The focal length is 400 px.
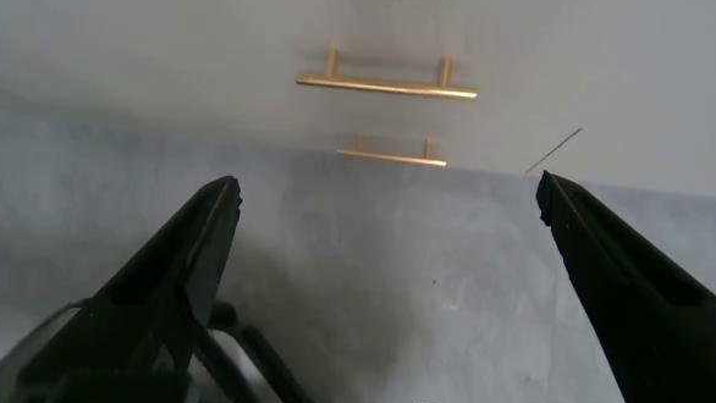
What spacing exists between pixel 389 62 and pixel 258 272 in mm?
523

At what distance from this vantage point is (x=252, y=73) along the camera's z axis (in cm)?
40.9

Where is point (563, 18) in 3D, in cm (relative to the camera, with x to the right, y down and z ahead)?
(14.0, -12.4, 26.4)

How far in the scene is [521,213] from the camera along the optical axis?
2.324ft

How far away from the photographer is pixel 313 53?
1.166 feet

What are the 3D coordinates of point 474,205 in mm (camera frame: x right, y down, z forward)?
(211, 8, 719)

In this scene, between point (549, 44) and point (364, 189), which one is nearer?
point (549, 44)

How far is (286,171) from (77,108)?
348mm

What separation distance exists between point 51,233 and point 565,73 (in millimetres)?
968

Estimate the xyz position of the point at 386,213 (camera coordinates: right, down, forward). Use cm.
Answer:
(5.3, 2.1, 73.7)

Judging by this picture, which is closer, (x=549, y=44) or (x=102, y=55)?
(x=549, y=44)

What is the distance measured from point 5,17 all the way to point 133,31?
11.7cm

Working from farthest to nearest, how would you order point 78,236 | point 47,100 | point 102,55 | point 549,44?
point 78,236 → point 47,100 → point 102,55 → point 549,44

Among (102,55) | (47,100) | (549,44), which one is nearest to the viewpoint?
(549,44)

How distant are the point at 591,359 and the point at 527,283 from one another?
16.9cm

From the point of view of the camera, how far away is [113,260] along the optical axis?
2.622ft

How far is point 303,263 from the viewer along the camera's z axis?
29.37 inches

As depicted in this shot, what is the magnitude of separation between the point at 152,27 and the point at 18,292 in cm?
78.8

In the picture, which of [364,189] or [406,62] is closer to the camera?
[406,62]

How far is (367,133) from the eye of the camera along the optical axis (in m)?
0.547

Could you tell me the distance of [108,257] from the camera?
2.623 feet

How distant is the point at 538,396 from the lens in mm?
688

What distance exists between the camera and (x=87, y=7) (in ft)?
1.056
